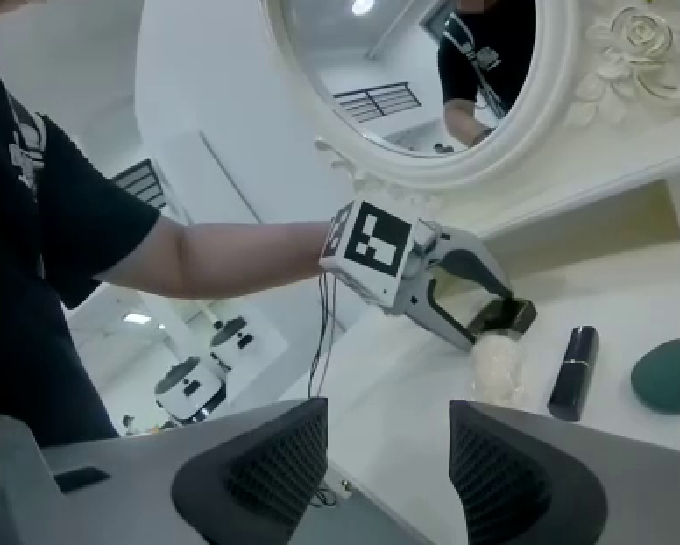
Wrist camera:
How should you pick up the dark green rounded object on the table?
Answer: Gently, gripping around its sides.
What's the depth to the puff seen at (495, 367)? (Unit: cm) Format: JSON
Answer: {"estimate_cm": 20.6}
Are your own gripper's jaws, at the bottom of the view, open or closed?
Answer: They are open, with a clear gap between them.
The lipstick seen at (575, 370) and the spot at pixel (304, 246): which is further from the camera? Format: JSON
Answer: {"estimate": "spot at pixel (304, 246)"}
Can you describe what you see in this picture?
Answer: A person in a black top uses a gripper with a black-and-white marker to reach a small dark object on a white table, with a black cylinder and a green rounded object nearby and an ornate mirror behind.
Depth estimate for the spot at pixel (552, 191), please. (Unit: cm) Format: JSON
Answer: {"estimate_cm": 24.5}
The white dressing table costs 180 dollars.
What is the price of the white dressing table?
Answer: The white dressing table costs 180 dollars.
